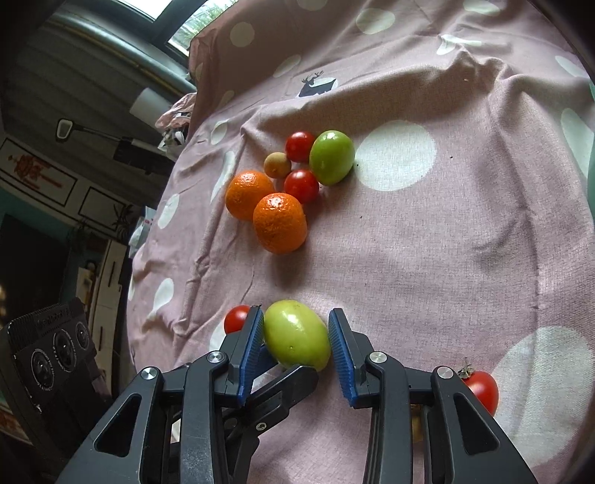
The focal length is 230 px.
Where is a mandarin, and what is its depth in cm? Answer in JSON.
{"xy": [279, 219], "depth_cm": 14.8}
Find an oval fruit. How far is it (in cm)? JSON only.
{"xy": [333, 152], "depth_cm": 15.4}
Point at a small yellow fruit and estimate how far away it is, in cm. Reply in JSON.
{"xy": [277, 167], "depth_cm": 20.1}
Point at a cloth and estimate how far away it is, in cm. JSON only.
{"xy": [451, 247], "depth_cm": 10.8}
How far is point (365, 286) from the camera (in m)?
0.133
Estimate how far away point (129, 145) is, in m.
0.928
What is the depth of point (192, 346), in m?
0.177
